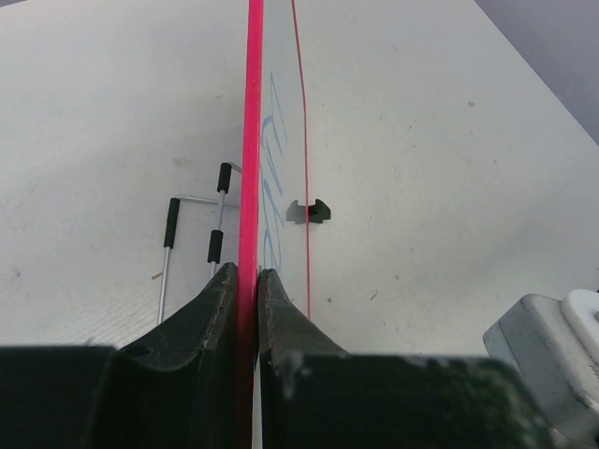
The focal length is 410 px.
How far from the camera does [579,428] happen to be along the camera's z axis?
0.342 feet

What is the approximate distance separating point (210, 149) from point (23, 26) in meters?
0.251

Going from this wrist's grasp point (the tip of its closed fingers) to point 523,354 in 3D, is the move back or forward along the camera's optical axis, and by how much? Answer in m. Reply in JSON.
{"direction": "back", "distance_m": 0.024}

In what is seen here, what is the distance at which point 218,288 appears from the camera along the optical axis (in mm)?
115

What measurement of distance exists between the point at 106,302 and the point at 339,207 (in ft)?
0.918

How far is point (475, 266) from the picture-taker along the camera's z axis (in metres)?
0.539

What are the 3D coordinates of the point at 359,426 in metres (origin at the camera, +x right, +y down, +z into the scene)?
(0.004, 0.015, 0.030)

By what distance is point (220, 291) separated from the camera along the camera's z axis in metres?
0.112

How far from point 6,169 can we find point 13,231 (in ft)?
0.215

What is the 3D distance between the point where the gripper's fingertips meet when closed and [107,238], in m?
0.294

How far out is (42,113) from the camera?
1.327 feet

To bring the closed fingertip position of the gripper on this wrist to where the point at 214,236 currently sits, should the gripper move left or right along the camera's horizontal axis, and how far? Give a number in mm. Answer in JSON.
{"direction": "left", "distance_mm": 72}

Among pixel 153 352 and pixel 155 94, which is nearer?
pixel 153 352

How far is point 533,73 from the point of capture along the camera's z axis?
0.724 m

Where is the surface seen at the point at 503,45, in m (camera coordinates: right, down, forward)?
(0.346, -0.306, 0.723)

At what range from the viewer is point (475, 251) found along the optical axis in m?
0.547

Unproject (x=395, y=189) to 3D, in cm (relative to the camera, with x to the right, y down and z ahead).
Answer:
(12.2, -4.5, 53.4)

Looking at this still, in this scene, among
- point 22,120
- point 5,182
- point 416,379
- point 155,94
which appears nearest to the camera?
point 416,379

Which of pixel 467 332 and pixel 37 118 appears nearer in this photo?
pixel 37 118

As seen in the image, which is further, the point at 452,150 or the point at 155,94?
the point at 452,150

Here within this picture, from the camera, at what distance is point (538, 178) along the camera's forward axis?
0.638m

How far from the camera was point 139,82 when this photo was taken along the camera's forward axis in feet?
1.496

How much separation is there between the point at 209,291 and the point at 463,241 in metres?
0.494

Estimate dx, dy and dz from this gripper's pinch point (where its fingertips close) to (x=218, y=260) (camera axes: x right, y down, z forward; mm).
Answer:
(-67, 19, 271)

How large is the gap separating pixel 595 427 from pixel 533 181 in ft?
1.986

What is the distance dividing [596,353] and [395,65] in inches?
22.45

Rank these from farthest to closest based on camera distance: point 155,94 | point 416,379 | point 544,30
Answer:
point 544,30 > point 155,94 > point 416,379
